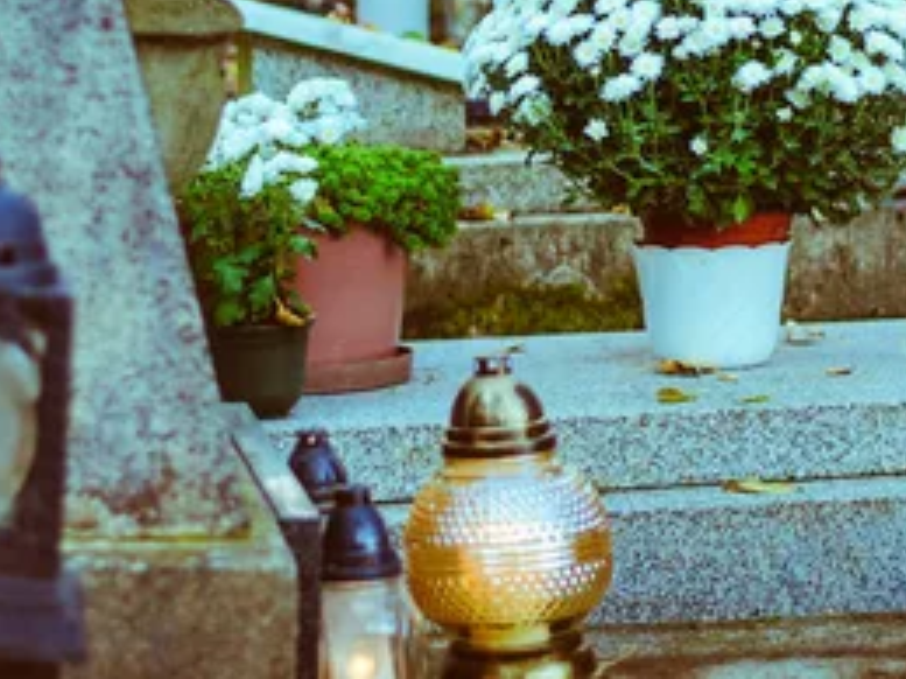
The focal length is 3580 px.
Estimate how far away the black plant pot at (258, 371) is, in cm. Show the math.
Endpoints: (211, 357), (306, 357)
Real span ≈ 20.1 cm
Span in pixels = 306 - 211 = 95 px
Distance from the camera = focal length * real span / span in pixels = 3580 * 20.1 / 95 = 757.5 cm
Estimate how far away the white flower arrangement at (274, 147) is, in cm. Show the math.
Endpoints: (217, 127), (363, 127)
Real span ≈ 32.1 cm
Span in pixels = 363 - 217 = 146 px
Distance from the camera = focal length * real span / span in pixels = 3580 * 32.1 / 146 = 787.1 cm
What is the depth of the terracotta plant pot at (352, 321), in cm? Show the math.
Endpoints: (351, 229), (351, 393)
Real span ≈ 36.4 cm
Span in pixels = 393 - 229 = 164 px
Distance from the camera = focal length * real span / span in pixels = 3580 * 36.4 / 164 = 794.6 cm
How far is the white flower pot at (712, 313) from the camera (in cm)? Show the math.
Endpoints: (638, 286), (786, 286)
Real span ≈ 33.8 cm
Span in pixels = 786 - 638 = 148 px
Distance from the camera = focal length * real span / span in pixels = 3580 * 33.8 / 148 = 817.6 cm
